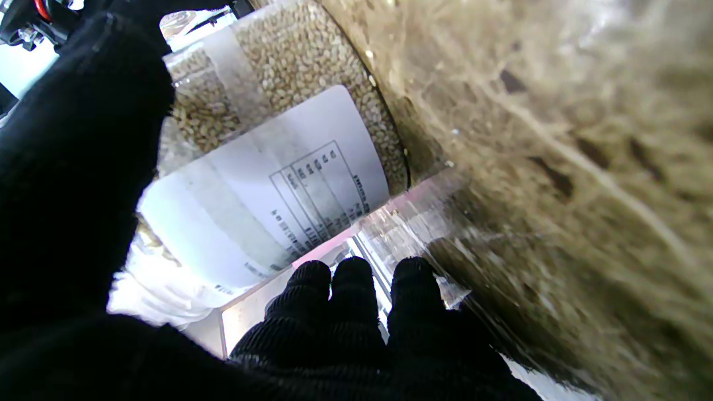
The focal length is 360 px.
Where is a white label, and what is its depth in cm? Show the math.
Location: (276, 191)
Endpoints: (171, 251), (372, 143)
Span in pixels = sqrt((372 - 171)^2 + (251 - 143)^2) = 228 px
Real span ≈ 6.2 cm
Depth = focal length * real span / span in pixels = 360 * 6.2 / 228 = 9.8 cm
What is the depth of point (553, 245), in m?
0.060
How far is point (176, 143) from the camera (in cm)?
9.0
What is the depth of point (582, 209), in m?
0.049
